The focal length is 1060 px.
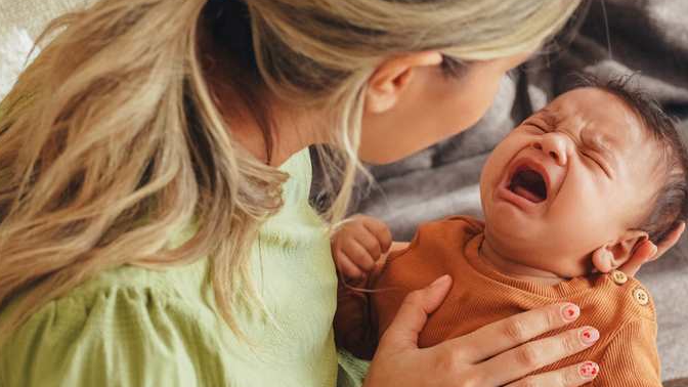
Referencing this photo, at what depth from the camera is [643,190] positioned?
1.16 m

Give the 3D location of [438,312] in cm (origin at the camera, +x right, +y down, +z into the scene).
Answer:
(10, 13, 113)

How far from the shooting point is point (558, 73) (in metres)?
1.75

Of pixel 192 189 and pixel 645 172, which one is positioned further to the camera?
pixel 645 172

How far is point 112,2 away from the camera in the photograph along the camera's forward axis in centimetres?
85

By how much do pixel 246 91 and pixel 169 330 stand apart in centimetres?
21

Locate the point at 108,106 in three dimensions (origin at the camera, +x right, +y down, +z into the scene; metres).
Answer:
(-0.17, -0.06, 0.79)

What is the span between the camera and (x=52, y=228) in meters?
0.78

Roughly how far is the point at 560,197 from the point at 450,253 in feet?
0.47

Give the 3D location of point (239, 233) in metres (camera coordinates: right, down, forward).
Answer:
(-0.08, 0.03, 0.85)

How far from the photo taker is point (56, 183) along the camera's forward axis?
79 centimetres

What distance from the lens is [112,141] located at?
0.78 m

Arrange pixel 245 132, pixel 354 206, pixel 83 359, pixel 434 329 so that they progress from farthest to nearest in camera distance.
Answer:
pixel 354 206, pixel 434 329, pixel 245 132, pixel 83 359

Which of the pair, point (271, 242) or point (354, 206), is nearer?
point (271, 242)

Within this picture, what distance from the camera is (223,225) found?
2.74ft

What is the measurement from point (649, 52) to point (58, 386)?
1.31m

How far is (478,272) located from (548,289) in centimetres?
8

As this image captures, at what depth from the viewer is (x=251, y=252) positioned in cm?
90

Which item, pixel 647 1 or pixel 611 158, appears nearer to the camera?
pixel 611 158

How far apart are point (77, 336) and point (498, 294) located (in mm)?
494

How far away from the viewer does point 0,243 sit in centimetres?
79

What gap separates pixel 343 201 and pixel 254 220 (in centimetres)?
10

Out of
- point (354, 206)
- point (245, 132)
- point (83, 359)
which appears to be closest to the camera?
point (83, 359)
